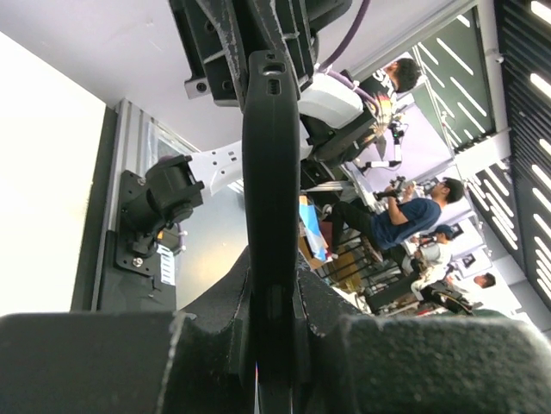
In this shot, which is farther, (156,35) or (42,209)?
(156,35)

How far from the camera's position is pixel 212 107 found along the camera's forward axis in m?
0.797

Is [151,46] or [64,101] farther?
[151,46]

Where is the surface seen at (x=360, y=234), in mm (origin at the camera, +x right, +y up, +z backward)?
(829, -217, -3394)

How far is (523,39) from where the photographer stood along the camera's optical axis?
3.553 meters

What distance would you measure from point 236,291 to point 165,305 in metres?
0.491

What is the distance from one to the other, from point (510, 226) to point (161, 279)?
18.461 ft

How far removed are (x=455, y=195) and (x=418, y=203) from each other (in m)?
0.402

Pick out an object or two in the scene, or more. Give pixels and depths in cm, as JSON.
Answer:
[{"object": "cased phone", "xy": [271, 164], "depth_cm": 7.4}]

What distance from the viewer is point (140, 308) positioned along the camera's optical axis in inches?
19.48

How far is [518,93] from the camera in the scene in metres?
4.081

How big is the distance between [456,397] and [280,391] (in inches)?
3.31

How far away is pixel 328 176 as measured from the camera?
206.8 cm

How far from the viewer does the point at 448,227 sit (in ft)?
13.808

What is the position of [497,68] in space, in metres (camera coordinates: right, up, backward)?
(2.746, 1.796, -4.177)

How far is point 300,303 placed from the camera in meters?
0.083

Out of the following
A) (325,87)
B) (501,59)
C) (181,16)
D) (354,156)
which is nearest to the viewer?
(181,16)

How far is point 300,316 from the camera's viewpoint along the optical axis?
0.074 metres
